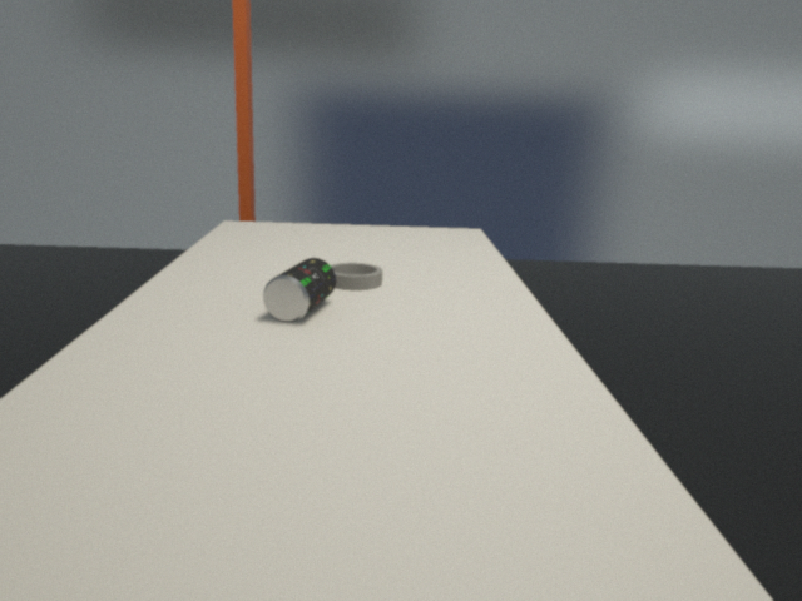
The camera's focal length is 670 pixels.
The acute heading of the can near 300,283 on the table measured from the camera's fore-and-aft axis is 13°.
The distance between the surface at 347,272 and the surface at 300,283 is 266 millimetres.
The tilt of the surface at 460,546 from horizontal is 0°.
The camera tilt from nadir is 73°.
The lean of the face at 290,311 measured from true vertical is 0°.
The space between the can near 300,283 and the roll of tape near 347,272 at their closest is 63 millimetres.
